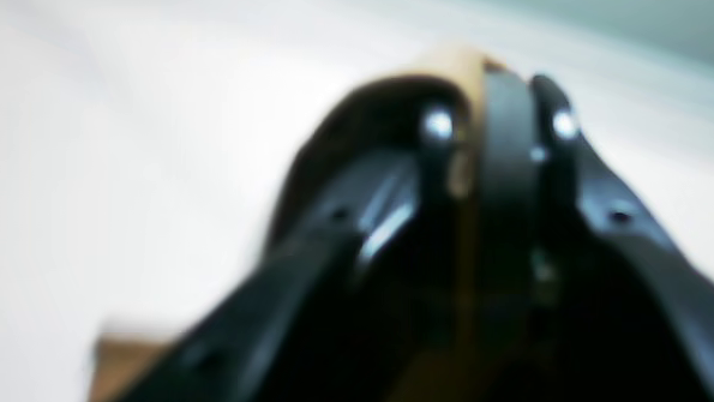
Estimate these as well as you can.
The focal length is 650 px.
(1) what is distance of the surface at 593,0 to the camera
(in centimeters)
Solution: I'd estimate 54.3 cm.
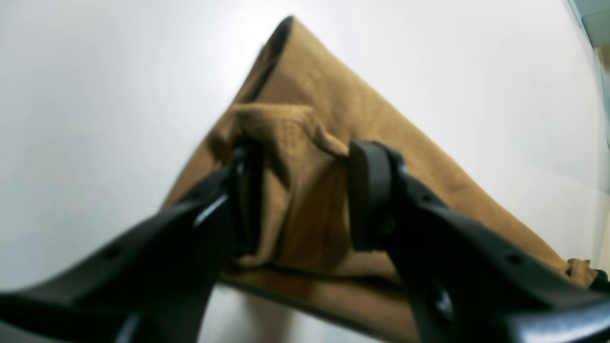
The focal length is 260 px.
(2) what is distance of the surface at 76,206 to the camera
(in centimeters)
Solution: I'd estimate 8.8 cm.
